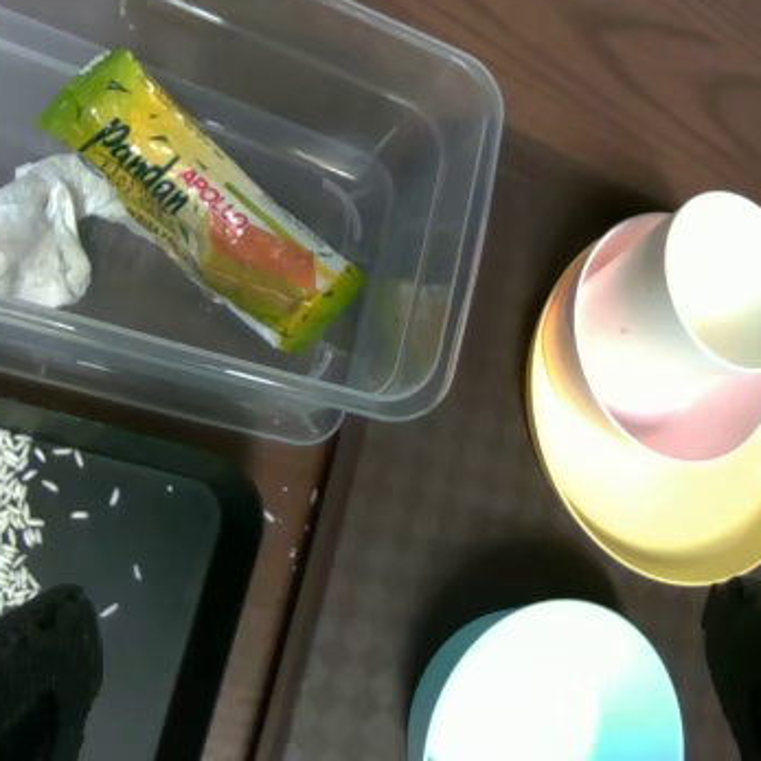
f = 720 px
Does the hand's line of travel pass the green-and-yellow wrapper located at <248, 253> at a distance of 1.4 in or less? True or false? False
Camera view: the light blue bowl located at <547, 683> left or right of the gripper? Right
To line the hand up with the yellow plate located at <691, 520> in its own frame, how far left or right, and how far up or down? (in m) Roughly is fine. Right by 0.15 m / down by 0.16 m
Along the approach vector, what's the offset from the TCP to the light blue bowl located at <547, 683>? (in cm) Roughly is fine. 15 cm
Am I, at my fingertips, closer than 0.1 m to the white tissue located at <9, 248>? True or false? False
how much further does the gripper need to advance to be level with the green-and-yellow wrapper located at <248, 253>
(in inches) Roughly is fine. 8 in
